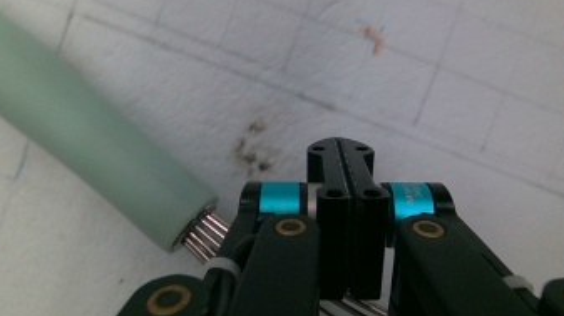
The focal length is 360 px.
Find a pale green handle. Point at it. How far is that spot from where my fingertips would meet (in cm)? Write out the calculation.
Where the fingertips would meet: at (332, 176), depth ≈ 11.4 cm
Pale green handle: at (4, 66), depth ≈ 11.2 cm
Ahead = object depth - fingertip depth = 11.2 - 11.4 = -0.2 cm
Right of the fingertips ≈ -10.2 cm
Down from the fingertips ≈ -3.4 cm
Straight-line distance = √(ahead² + right² + down²) = √((-0.2)² + (-10.2)² + (-3.4)²) = 10.8 cm
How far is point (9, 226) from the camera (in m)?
0.127
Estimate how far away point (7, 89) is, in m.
0.112
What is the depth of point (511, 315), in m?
0.049
